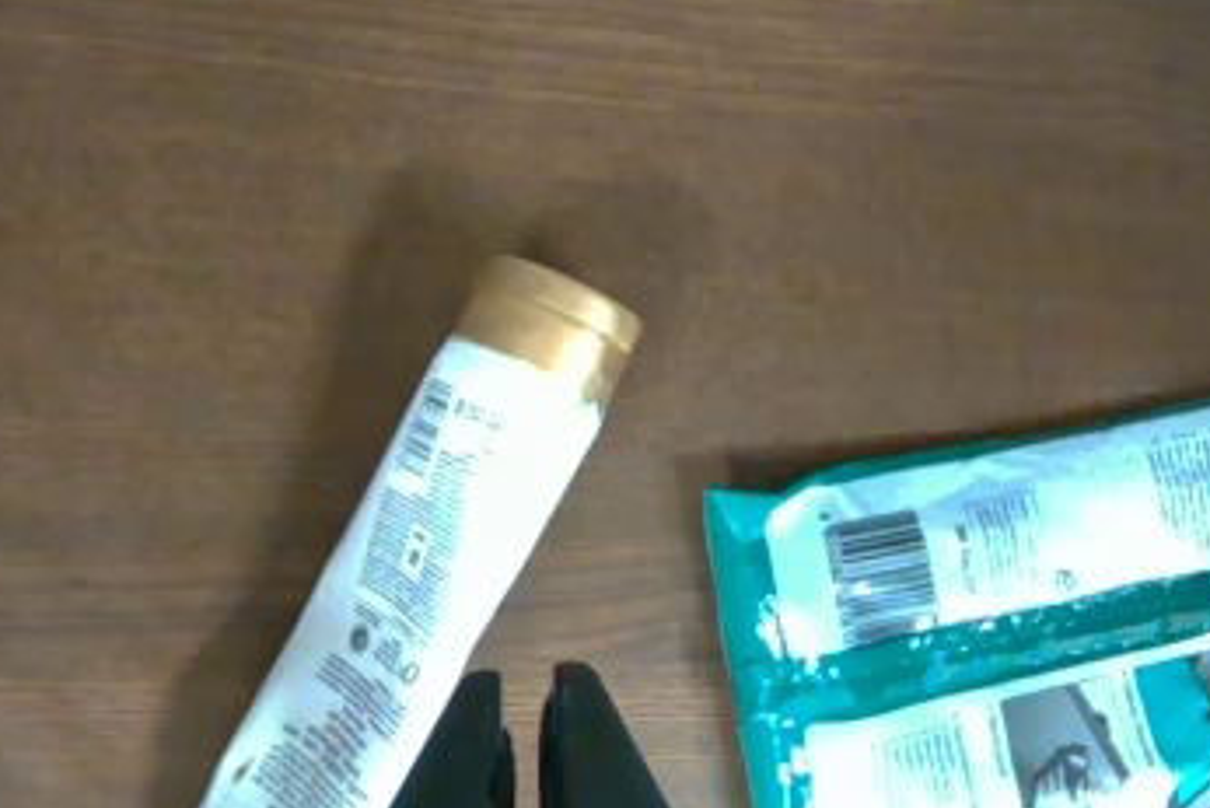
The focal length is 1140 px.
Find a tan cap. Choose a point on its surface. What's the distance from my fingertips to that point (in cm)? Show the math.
Where the fingertips would meet: pixel (525, 732), depth ≈ 9.5 cm
Tan cap: pixel (540, 316), depth ≈ 29.6 cm
Forward = object depth - fingertip depth = 29.6 - 9.5 = 20.1 cm
Right of the fingertips ≈ 0.2 cm
Down from the fingertips ≈ -3.7 cm
Straight-line distance = sqrt(forward^2 + right^2 + down^2) = sqrt(20.1^2 + 0.2^2 + (-3.7)^2) = 20.4 cm
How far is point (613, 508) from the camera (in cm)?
34.3
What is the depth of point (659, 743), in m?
0.341
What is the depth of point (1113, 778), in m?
0.336
